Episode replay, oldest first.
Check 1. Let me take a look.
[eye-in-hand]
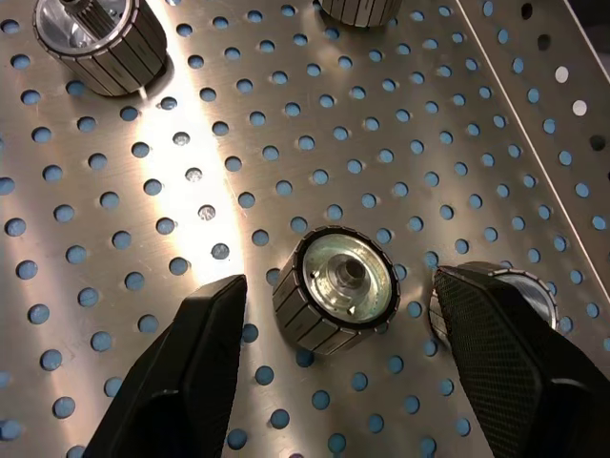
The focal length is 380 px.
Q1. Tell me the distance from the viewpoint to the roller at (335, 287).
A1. Roughly 0.114 m.

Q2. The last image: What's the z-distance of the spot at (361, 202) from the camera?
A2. 0.160 m or so.

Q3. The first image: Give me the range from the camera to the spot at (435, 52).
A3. Roughly 0.186 m.

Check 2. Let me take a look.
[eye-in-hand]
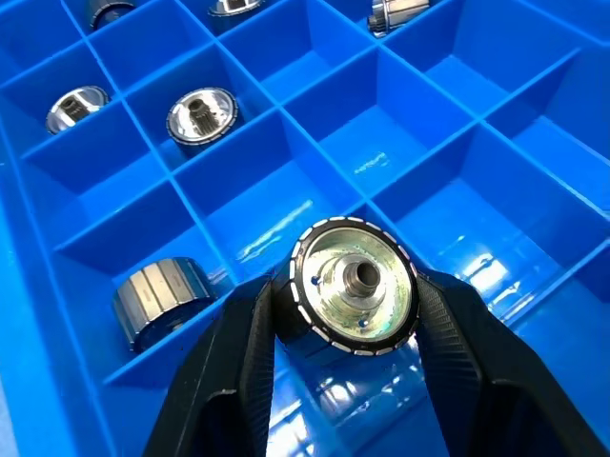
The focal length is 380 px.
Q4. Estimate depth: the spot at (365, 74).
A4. Roughly 0.175 m.

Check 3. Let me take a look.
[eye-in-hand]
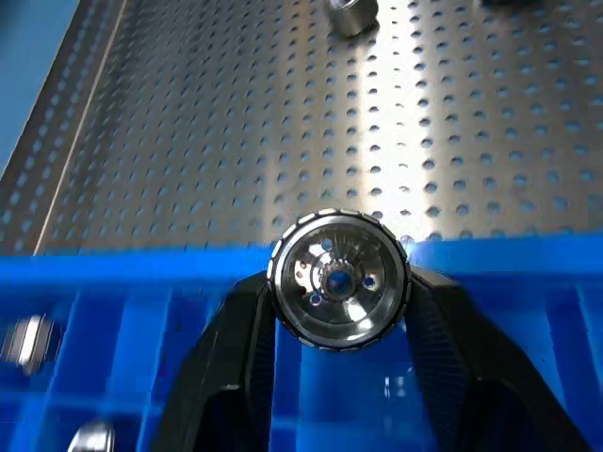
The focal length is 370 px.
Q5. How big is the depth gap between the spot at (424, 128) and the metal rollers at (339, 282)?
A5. by 0.146 m

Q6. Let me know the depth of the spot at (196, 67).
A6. Somewhere near 0.343 m.

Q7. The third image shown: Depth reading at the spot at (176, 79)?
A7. Somewhere near 0.344 m.

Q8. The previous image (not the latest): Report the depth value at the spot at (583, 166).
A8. 0.162 m, roughly.

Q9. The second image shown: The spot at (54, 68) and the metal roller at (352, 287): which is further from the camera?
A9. That would be the spot at (54, 68).

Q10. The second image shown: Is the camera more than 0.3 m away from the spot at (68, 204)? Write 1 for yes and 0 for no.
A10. 0

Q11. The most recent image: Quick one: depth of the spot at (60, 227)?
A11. I'd estimate 0.314 m.

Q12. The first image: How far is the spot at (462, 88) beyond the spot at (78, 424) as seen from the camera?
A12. That's about 0.062 m.

